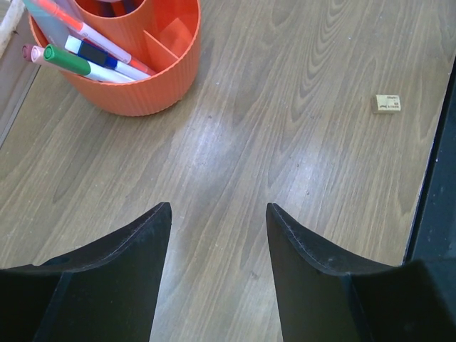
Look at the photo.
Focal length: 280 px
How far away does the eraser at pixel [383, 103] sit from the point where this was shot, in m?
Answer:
0.359m
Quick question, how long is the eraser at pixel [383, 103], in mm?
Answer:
35mm
